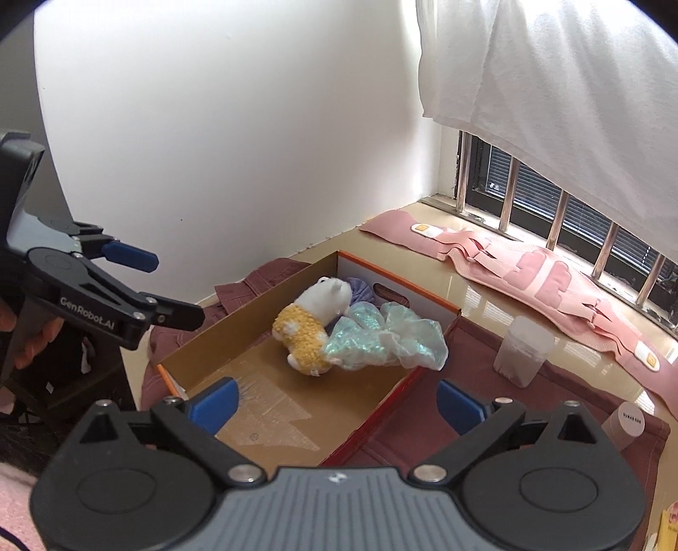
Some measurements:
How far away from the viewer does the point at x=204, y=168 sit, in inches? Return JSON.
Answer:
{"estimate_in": 17.2}
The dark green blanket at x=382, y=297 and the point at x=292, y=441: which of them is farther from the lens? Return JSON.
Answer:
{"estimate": null}
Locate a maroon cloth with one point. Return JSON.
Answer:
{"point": [563, 394]}
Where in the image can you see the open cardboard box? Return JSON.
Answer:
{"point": [237, 321]}
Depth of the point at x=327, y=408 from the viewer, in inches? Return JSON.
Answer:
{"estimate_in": 14.7}
